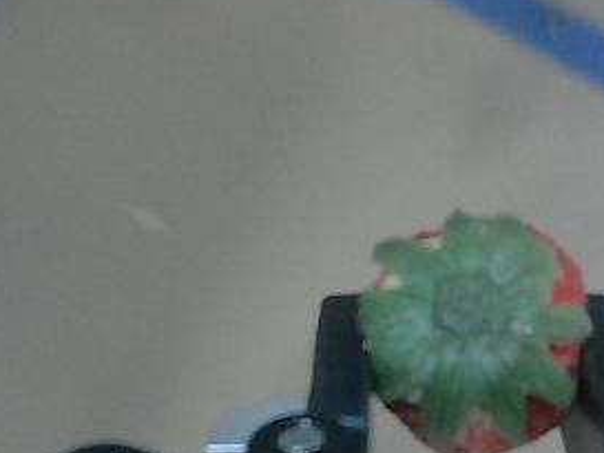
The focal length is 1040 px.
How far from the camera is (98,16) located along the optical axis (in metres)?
0.190

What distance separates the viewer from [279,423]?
11.9cm

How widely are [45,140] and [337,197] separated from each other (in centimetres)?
5.8

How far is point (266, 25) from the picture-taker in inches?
7.50

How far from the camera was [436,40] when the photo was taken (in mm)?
192

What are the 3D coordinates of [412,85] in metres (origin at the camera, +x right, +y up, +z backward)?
(0.021, 0.027, -0.197)

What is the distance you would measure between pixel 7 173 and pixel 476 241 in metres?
0.108

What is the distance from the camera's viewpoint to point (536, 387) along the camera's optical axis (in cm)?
12.8

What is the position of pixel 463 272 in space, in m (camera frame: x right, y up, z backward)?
(0.021, -0.006, -0.132)

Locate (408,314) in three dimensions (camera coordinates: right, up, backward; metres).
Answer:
(0.014, -0.011, -0.133)

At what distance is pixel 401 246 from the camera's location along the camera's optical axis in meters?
0.139

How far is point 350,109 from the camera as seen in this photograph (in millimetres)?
200

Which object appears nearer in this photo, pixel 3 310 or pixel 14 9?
pixel 14 9

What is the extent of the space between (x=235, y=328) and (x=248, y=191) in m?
0.034

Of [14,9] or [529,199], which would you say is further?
[529,199]

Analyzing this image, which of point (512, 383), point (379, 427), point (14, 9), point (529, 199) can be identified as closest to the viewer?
point (512, 383)

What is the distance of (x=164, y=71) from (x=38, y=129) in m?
0.027

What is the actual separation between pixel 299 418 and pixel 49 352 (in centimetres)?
12.1

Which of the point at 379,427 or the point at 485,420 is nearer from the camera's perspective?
the point at 485,420

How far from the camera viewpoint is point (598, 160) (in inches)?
8.12

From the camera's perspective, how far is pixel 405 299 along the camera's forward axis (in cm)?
13.4

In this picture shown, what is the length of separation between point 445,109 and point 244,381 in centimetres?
7.7

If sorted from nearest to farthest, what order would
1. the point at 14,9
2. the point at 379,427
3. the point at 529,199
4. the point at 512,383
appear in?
the point at 512,383, the point at 14,9, the point at 529,199, the point at 379,427
